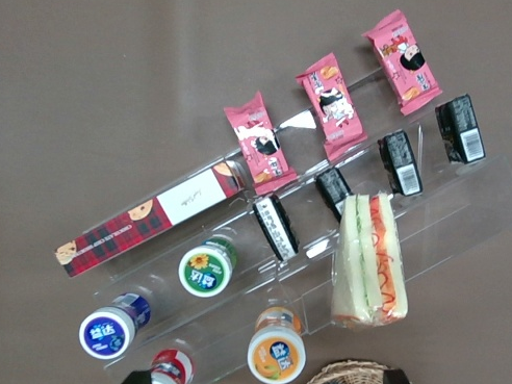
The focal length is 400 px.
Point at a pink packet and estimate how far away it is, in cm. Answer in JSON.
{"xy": [411, 79], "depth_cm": 50.8}
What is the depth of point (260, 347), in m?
0.376
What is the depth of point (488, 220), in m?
0.601
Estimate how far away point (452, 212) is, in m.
0.598
